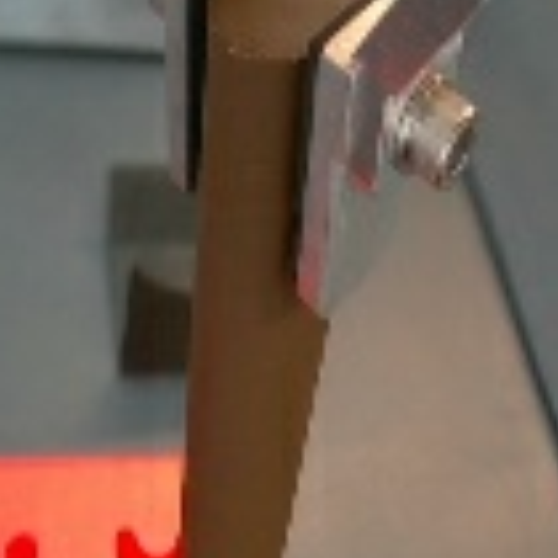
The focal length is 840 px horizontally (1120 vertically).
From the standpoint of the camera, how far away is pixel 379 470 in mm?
518

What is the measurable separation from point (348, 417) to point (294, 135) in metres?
0.419

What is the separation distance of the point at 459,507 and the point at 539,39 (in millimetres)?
321

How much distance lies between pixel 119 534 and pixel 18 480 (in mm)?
53

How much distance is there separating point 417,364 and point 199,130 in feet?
1.463

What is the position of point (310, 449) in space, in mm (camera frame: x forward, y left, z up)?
(513, -19, -79)

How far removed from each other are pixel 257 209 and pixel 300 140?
0.038 ft

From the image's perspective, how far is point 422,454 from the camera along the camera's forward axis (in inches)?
20.95

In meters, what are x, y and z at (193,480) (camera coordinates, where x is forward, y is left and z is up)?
(0.183, 0.019, -0.034)

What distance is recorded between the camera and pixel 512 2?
72.2 centimetres

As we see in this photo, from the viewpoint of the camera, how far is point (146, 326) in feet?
1.584

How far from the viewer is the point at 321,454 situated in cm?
51.3

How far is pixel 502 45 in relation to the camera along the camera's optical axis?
0.706 meters

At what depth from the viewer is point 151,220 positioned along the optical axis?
0.557 m

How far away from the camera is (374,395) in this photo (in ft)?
1.797

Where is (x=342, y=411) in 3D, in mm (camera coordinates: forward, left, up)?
(534, -40, -64)

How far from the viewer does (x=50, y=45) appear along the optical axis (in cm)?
64.4

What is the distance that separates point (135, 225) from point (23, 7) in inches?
7.03
